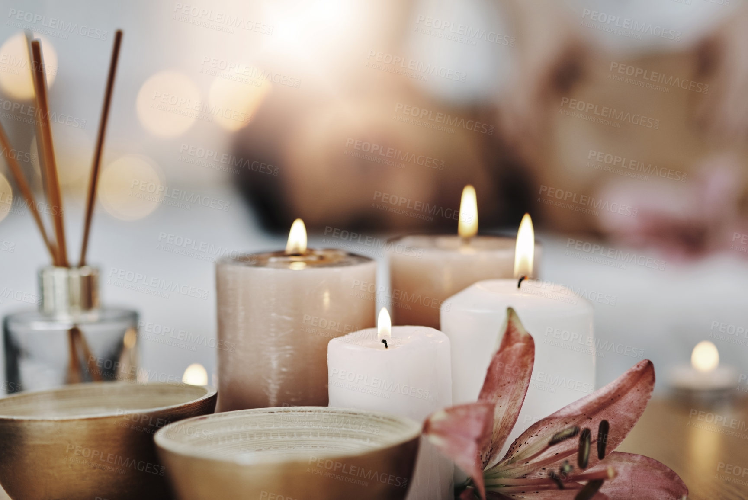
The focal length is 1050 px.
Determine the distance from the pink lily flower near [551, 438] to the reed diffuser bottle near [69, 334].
About 29.3 centimeters.

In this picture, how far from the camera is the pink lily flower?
About 40.5 centimeters.

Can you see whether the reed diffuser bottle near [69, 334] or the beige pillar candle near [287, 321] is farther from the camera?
The reed diffuser bottle.

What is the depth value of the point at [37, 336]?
About 57.1 centimeters.

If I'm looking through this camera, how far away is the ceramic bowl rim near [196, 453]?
About 37.1 centimeters.

